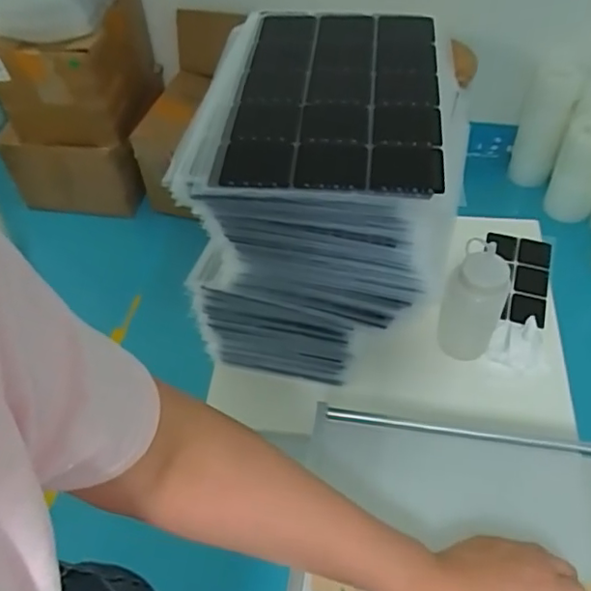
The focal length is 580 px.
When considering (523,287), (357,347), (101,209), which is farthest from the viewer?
(101,209)

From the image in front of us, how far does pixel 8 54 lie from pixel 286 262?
1.490m

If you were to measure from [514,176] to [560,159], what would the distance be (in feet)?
0.466

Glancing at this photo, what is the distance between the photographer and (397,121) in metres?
0.513

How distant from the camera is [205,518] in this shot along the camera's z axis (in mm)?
379

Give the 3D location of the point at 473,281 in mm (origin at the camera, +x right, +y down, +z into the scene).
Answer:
(214, -17, 701)

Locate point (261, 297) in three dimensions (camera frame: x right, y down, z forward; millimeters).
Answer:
(-37, 3, 630)

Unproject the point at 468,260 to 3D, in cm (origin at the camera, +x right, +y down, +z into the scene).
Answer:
(21.1, -4.3, 70.9)

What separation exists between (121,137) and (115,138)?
0.017 meters

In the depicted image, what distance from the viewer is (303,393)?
814 millimetres

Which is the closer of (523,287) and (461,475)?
(461,475)

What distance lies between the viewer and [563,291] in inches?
68.78

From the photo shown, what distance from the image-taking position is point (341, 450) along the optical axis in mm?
593

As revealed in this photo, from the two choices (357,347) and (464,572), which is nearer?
(464,572)

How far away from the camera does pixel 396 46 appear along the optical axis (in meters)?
0.578

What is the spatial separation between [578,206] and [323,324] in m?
1.365

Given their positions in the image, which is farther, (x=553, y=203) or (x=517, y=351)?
(x=553, y=203)

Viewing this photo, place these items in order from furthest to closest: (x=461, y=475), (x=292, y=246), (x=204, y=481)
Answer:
(x=461, y=475) > (x=292, y=246) > (x=204, y=481)

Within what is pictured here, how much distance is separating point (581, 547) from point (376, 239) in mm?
347

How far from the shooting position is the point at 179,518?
0.379m

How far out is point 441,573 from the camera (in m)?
0.412

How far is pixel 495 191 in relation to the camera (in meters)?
1.847

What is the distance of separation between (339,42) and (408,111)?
5.21 inches
